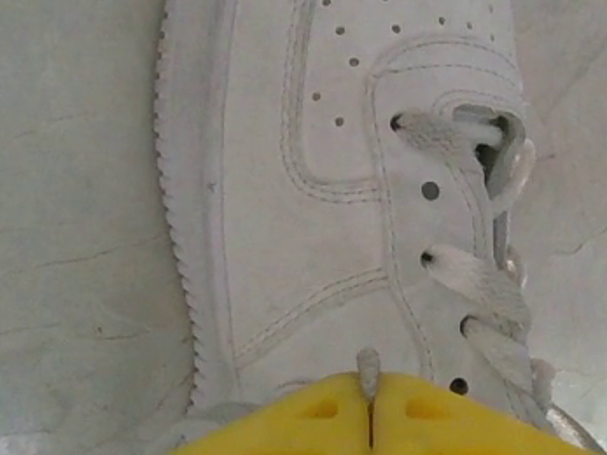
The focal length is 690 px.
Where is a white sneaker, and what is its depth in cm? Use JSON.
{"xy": [347, 151], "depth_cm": 13.7}
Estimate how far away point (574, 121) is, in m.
0.299
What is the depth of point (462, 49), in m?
0.146
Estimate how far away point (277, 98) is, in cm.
14.3
